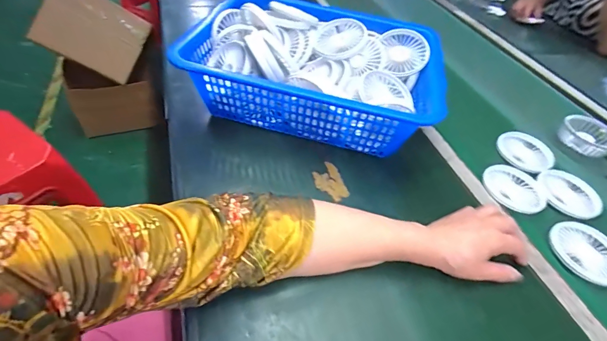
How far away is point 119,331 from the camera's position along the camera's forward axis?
480 mm

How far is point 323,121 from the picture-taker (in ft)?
1.49

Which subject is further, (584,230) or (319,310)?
(584,230)

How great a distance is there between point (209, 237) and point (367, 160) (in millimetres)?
297

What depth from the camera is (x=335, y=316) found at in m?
0.33

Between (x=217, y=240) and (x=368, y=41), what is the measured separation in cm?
40.7

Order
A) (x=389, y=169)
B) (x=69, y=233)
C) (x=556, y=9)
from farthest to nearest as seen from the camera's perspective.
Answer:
(x=556, y=9)
(x=389, y=169)
(x=69, y=233)

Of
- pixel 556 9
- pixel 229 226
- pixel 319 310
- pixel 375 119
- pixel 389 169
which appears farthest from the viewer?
pixel 556 9

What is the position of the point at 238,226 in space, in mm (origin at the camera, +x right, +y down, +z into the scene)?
(-63, 54, 309)

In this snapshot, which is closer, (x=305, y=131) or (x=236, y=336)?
(x=236, y=336)

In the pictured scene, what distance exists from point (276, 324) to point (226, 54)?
0.39 metres

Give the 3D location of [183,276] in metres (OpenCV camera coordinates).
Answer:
(-0.100, 0.088, 0.264)

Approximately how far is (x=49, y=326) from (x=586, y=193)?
0.64 metres

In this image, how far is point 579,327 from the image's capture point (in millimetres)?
351

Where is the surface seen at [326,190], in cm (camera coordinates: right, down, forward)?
(3.1, 2.7, 44.0)

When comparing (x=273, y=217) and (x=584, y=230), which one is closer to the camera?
(x=273, y=217)

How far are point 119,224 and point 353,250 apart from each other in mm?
222

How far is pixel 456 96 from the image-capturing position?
2.388 feet

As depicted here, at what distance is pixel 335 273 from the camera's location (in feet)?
1.17

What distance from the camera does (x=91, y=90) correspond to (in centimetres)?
117.2

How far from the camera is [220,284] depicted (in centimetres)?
30.6

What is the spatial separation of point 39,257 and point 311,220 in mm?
222

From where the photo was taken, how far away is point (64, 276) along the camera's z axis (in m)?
0.19
